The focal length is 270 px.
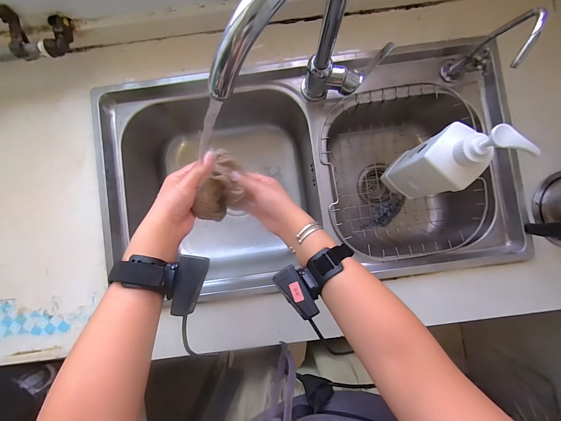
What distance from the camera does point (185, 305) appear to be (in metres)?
0.320

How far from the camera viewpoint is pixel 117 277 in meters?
0.295

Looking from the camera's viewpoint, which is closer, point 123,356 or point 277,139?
point 123,356

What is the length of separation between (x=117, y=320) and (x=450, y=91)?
628mm

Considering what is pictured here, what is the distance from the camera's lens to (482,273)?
48.6 centimetres

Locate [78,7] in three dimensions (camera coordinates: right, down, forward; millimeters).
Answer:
(-336, -338, 446)

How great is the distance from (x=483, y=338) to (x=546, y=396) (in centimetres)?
42.2

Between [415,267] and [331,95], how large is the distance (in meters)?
0.355

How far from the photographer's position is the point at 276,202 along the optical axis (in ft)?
1.262

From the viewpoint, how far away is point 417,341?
0.871ft

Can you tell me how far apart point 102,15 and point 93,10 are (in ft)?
0.045

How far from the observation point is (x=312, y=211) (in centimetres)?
63.5

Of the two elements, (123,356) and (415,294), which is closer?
(123,356)

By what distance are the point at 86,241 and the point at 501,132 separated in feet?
2.181

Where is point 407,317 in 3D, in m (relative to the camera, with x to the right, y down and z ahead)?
(0.138, 0.116, 0.291)

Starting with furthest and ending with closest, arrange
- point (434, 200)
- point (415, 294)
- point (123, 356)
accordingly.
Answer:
point (434, 200)
point (415, 294)
point (123, 356)

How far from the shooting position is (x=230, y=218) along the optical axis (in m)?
0.690

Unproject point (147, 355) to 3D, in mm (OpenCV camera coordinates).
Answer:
(-144, 156, 289)

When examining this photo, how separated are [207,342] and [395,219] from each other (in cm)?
44.9

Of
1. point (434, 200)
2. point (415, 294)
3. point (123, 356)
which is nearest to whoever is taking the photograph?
point (123, 356)

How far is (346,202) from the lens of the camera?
2.147 feet

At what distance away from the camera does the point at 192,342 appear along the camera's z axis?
0.454m

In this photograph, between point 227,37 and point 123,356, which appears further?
point 123,356
